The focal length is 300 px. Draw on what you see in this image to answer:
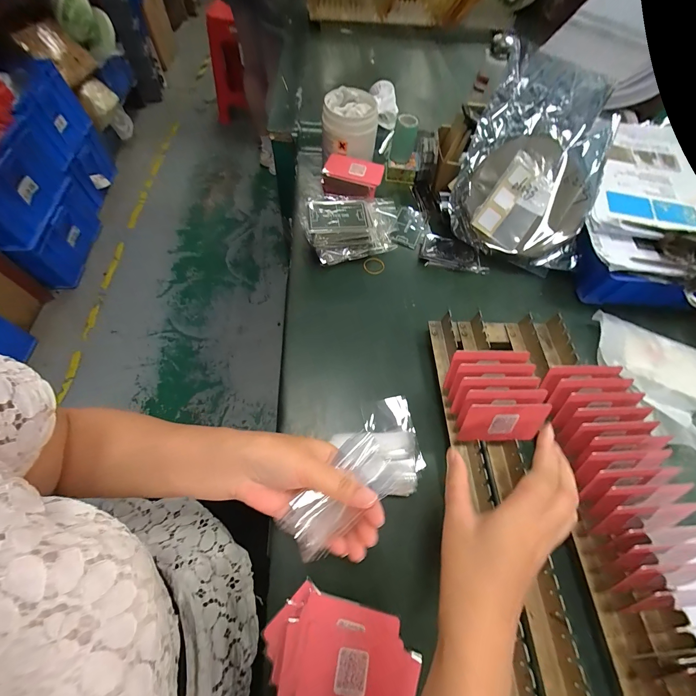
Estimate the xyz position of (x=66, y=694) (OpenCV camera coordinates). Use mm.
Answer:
(-142, 175, 154)

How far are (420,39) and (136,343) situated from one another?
1351 mm

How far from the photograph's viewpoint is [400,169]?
1.844 feet

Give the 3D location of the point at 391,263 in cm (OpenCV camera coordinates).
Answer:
(6.8, -13.4, 48.2)

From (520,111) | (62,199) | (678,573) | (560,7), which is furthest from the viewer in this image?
(62,199)

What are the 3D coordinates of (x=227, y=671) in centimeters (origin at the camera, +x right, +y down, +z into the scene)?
(-12.5, 33.3, 31.4)

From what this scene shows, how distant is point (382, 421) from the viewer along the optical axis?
1.208ft

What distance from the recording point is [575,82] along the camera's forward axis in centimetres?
43.3

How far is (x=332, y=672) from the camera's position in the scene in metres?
0.254

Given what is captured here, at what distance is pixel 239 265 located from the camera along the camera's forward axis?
1.385 m

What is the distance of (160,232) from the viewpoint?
1.516 meters

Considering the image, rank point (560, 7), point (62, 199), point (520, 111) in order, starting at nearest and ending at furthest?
1. point (520, 111)
2. point (560, 7)
3. point (62, 199)

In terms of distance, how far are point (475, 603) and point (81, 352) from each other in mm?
1463

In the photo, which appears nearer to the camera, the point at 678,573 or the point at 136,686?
the point at 136,686

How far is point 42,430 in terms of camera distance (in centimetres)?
21.5

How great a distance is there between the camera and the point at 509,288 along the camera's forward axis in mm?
476

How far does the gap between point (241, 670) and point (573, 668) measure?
323mm

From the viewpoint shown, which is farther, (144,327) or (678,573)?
(144,327)

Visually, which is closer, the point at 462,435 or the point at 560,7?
the point at 462,435

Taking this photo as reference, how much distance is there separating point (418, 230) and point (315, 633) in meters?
0.537

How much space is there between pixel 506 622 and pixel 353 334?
0.323 metres

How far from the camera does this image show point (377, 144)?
598mm

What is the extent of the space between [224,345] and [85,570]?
1115 millimetres
